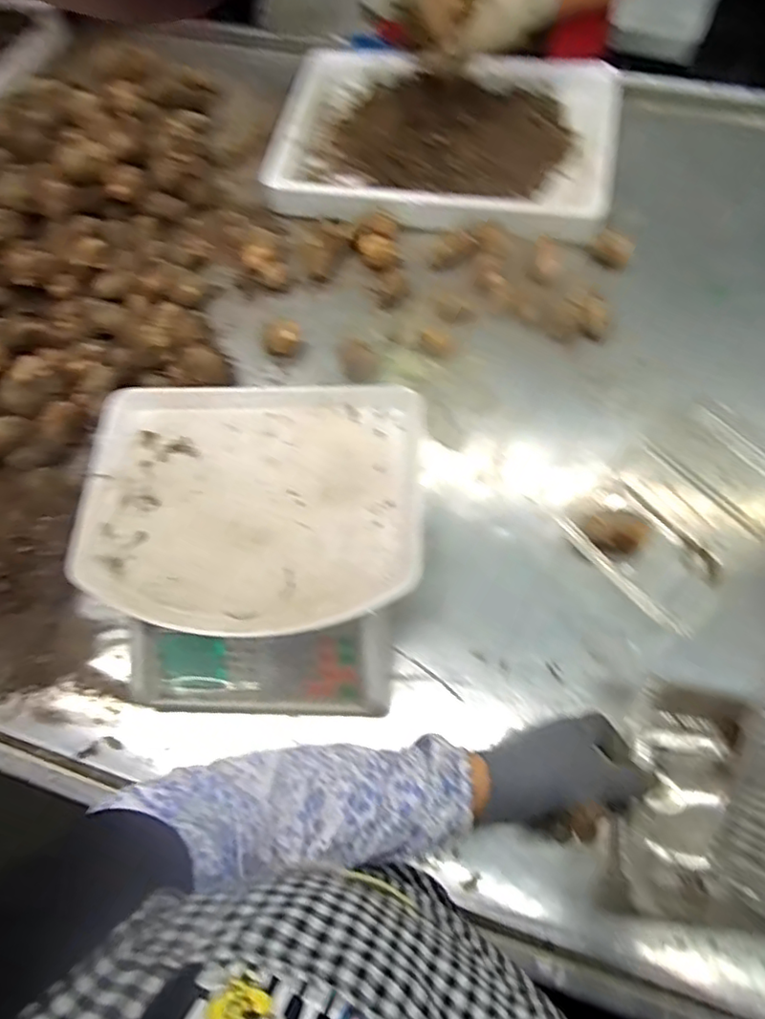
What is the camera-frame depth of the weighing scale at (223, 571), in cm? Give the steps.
Edge pixels: (67, 549), (423, 549)
Real size across the line of sight ≈ 33.5 cm
Size in pixels = 423 − 67 = 356 px
Focal length ≈ 620 px
Depth = focal length × real size / size in pixels = 620 × 33.5 / 356 = 58.3 cm
